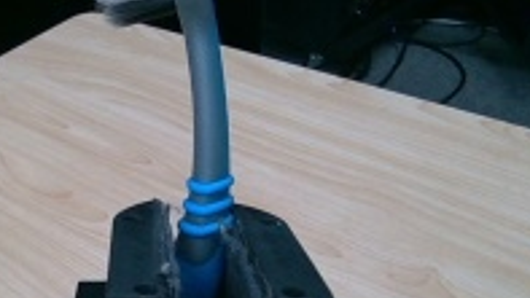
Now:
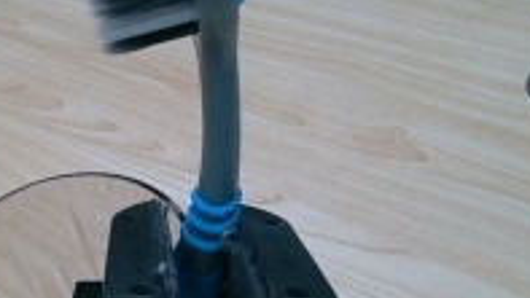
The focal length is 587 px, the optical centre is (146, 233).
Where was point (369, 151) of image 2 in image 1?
[404, 292]
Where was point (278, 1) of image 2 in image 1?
[315, 123]
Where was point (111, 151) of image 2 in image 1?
hidden
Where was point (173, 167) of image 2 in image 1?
hidden
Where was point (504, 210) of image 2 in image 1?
out of view
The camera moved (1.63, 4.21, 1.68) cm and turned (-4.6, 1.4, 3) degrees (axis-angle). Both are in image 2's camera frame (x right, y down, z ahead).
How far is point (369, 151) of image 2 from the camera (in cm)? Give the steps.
In image 1: (404, 292)
Lens distortion: small
Corrected for the turn = (404, 292) rotated by (4.6, -1.4, -3) degrees = (388, 231)
Shift in y = 231 − 151 = 80 px
Pixels from centre = 231 − 233 = -2 px
Depth = (focal length × move down − pixels from centre × move ahead) / shift = (587 × 4.21 − (-2) × 1.68) / 80 = (2471.27 − (-3.36)) / 80 = 2474.63 / 80 = 30.9 cm
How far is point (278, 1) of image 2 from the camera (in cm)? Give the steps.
In image 1: (315, 123)
Lens distortion: small
Corrected for the turn = (315, 123) rotated by (4.6, -1.4, -3) degrees = (295, 66)
Shift in y = 66 − 1 = 65 px
Pixels from centre = 66 − 233 = -167 px
Depth = (focal length × move down − pixels from centre × move ahead) / shift = (587 × 4.21 − (-167) × 1.68) / 65 = (2471.27 − (-280.56)) / 65 = 2751.83 / 65 = 42.3 cm
